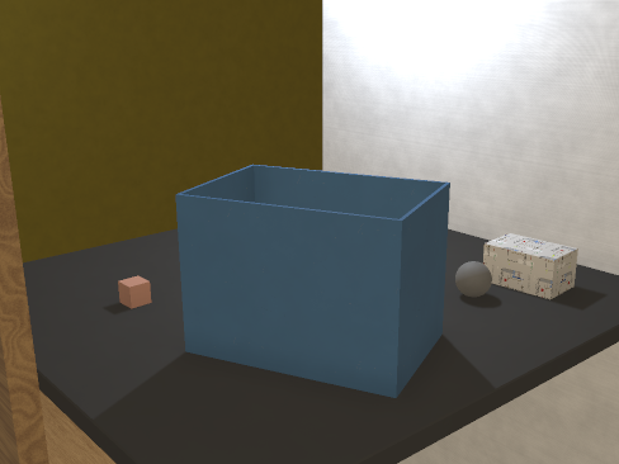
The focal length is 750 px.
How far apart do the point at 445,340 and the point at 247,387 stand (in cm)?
29.7

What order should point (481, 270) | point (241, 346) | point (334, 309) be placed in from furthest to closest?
point (481, 270), point (241, 346), point (334, 309)

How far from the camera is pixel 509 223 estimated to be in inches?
56.77

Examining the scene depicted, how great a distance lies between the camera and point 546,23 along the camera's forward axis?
1305 mm

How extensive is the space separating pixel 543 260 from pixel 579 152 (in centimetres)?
23.9

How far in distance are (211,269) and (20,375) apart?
0.470 m

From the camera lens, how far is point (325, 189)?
3.541ft

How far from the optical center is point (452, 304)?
117.0 cm

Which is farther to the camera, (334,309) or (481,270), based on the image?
(481,270)

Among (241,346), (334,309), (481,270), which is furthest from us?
(481,270)

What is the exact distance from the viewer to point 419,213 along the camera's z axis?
88.7cm

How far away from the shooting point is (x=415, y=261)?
0.897 meters

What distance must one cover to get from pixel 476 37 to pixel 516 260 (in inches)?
18.02

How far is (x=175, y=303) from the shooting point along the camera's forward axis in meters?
1.181

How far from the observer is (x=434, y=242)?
967mm

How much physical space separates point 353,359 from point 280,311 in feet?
0.352

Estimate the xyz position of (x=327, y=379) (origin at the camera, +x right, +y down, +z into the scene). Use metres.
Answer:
(0.023, 0.183, 0.929)

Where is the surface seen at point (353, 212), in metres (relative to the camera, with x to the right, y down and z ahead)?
(0.062, -0.028, 1.070)

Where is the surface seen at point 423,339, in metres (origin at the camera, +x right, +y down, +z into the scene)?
(0.147, 0.139, 0.973)

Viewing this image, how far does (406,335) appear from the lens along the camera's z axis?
0.901 meters

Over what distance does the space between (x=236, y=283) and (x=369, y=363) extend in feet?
0.640

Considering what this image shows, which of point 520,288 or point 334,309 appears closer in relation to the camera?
point 334,309
